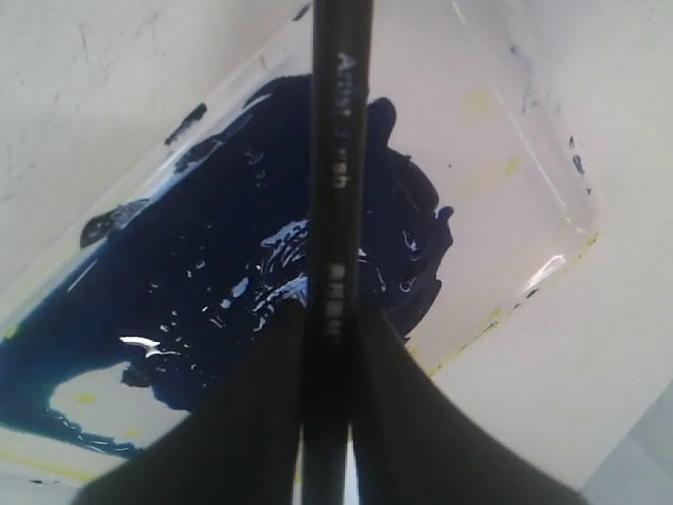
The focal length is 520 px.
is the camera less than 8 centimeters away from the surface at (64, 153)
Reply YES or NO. NO
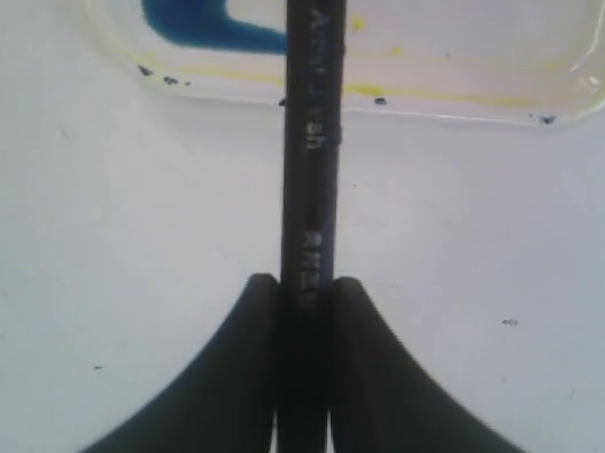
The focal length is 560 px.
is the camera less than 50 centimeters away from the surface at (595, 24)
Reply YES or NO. YES
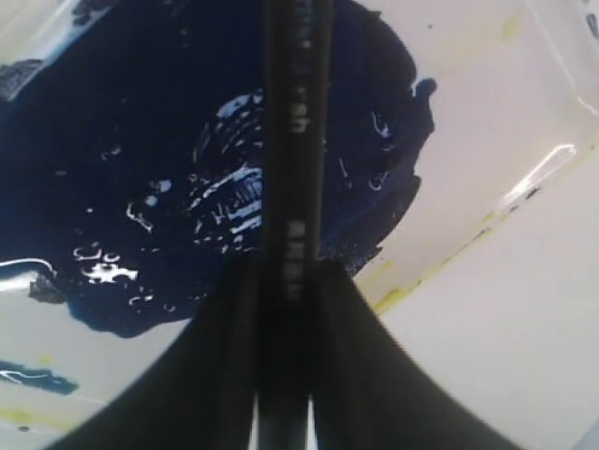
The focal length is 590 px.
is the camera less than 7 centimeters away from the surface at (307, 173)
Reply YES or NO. NO
